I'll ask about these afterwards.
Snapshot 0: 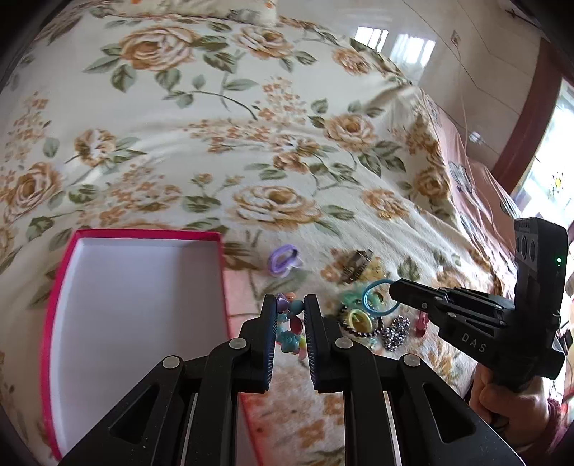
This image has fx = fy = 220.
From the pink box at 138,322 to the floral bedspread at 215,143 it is forty centimetres.
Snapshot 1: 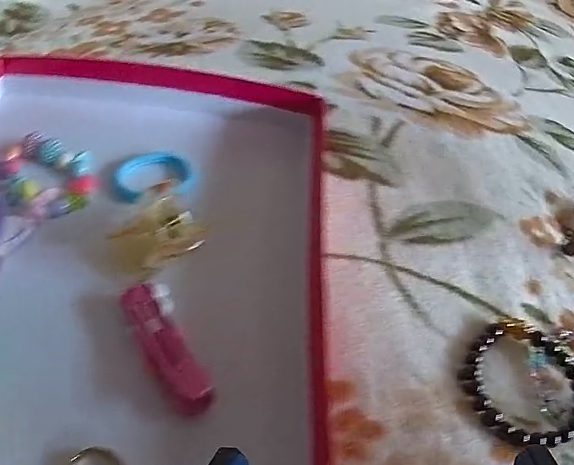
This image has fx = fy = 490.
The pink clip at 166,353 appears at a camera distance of eighteen centimetres.
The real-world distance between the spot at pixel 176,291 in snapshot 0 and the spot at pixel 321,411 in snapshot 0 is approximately twenty centimetres.
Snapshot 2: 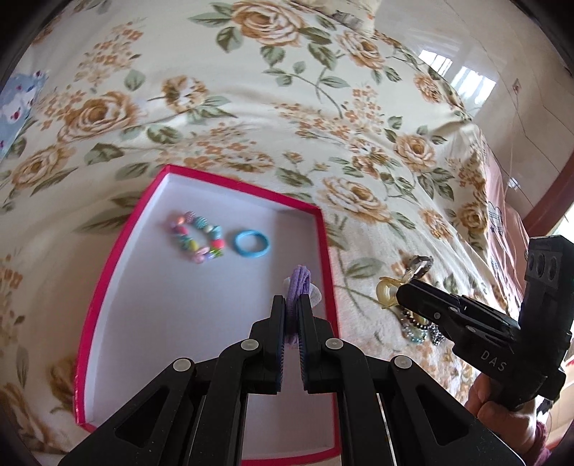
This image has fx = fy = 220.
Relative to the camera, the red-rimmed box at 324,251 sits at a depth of twenty-six centimetres.
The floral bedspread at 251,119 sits forty-one centimetres from the camera.
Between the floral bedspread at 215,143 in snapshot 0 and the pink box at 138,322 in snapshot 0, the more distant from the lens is the floral bedspread.
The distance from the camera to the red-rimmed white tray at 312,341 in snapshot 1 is nineteen centimetres.
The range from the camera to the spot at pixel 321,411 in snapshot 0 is seventeen centimetres.
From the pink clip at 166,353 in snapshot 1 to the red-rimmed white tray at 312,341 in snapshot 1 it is six centimetres.
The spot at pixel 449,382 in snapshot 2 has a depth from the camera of twenty-one centimetres.
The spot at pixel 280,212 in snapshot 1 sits twenty-five centimetres from the camera.
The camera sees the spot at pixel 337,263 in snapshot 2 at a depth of twenty-nine centimetres.
